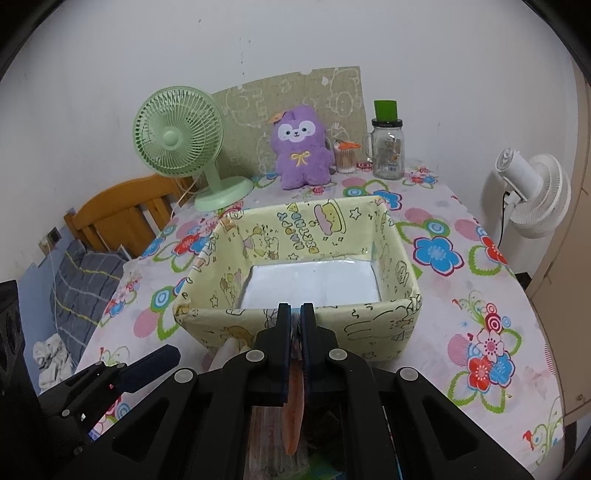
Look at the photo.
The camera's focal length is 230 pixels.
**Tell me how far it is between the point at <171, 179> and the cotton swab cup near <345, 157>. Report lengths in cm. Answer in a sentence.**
The distance from the point at <171, 179> to the cotton swab cup near <345, 157> is 53.3cm.

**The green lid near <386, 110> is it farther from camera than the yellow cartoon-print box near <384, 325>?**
yes

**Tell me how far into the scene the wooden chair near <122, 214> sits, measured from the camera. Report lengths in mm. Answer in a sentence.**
The distance from the camera to the wooden chair near <122, 214> is 748mm.

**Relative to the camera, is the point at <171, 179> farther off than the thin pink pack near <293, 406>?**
yes

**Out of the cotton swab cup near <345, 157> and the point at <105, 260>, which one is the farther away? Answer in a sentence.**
Given the cotton swab cup near <345, 157> and the point at <105, 260>, the farther one from the lens is the point at <105, 260>.

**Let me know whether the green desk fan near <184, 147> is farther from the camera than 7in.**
yes

